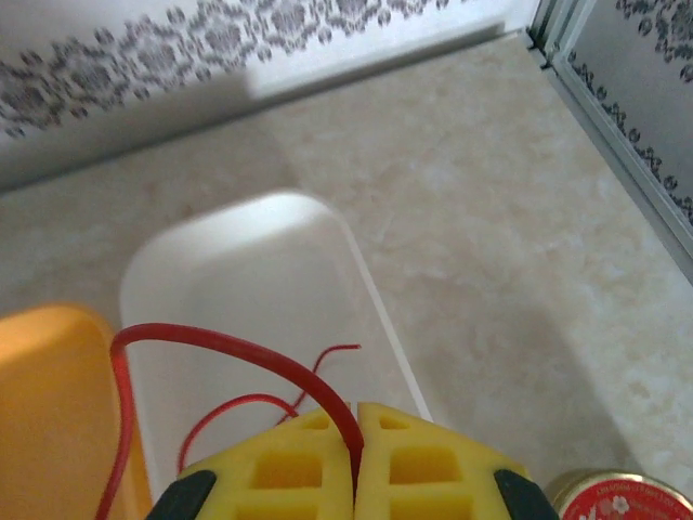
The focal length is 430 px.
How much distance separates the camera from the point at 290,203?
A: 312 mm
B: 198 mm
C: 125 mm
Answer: A
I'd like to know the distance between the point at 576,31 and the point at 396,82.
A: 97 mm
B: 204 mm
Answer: B
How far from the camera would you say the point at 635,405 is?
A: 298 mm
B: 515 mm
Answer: A
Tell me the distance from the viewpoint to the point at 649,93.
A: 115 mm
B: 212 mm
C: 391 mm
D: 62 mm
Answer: C
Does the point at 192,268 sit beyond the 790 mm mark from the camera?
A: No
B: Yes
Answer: A
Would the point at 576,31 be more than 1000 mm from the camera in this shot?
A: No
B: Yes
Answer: A
